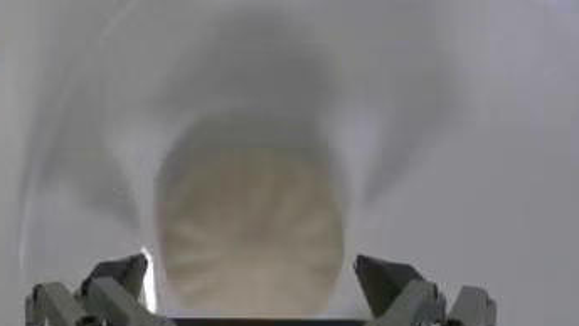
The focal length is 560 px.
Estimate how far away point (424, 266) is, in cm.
26.6
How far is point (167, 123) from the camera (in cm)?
25.0
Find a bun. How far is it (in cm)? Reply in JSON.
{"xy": [246, 227], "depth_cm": 26.4}
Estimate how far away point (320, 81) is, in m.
0.259
